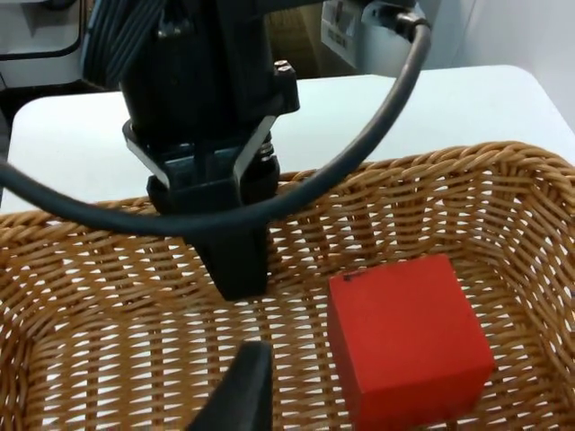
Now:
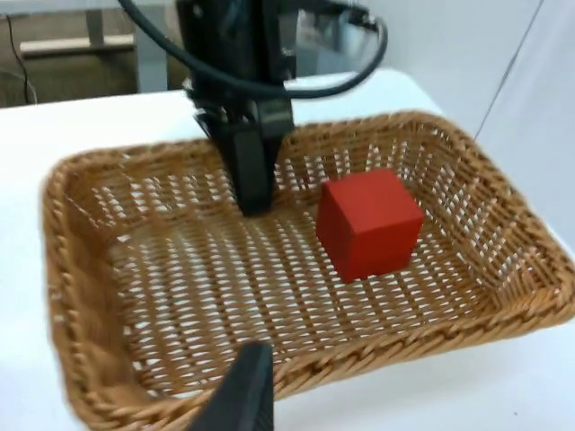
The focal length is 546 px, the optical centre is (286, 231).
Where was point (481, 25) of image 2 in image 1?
out of view
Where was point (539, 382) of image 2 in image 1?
out of view
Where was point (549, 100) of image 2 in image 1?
out of view
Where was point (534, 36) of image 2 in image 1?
out of view
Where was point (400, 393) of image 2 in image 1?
out of view
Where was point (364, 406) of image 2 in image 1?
out of view
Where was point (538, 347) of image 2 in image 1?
out of view
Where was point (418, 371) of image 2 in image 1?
out of view
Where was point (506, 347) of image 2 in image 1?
out of view
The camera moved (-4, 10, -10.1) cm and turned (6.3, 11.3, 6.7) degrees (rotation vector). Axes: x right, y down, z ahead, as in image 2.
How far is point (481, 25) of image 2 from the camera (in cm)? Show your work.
Same point in image 1: out of view, so can't triangulate
Depth ≈ 76.8 cm
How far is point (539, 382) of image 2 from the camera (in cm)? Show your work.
Same point in image 1: out of view, so can't triangulate
Depth ≈ 56.6 cm
